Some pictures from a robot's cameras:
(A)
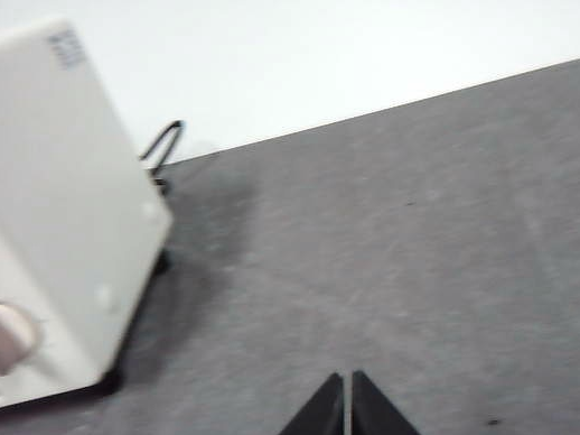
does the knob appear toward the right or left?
Left
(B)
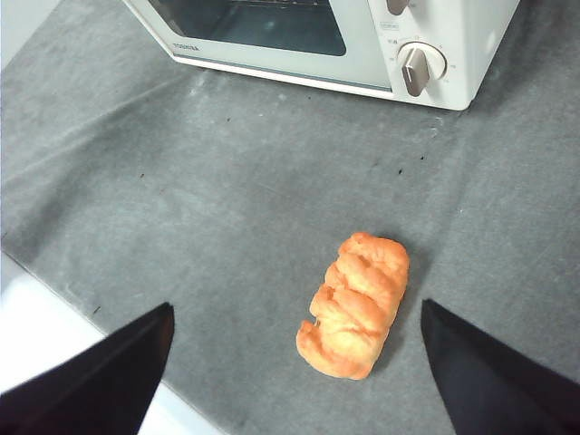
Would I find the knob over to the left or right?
Right
